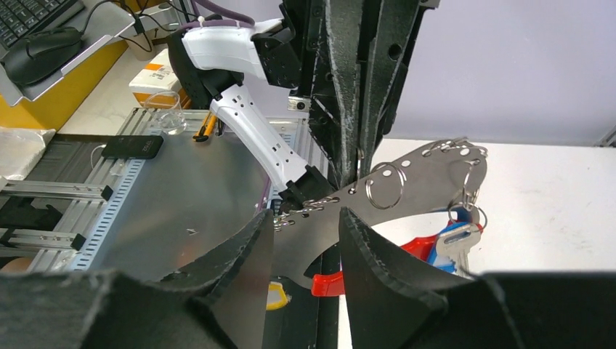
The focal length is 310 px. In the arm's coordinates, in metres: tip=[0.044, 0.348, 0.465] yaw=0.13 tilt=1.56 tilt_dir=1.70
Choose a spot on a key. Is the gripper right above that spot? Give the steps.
Key: at (456, 240)
Going straight down, the gripper lands at: (309, 246)
Gap right in the picture ≈ 0.077 m
Gap up in the picture ≈ -0.004 m
Picture right, in the arm's axes = (cos(yaw), sin(yaw)) = (cos(0.13), sin(0.13)) = (0.992, 0.130)
Picture up, in the arm's axes = (-sin(yaw), cos(yaw)) = (-0.130, 0.992)
Move = gap right × picture right + gap up × picture up = 0.077 × (0.992, 0.130) + (-0.004) × (-0.130, 0.992) = (0.077, 0.006) m
Target = tip + move = (0.044, 0.348) + (0.077, 0.006) = (0.121, 0.354) m
Length of the move = √(0.077² + 0.006²) = 0.077 m
Lined up (within 0.02 m)? 0.077 ≥ 0.02, so no
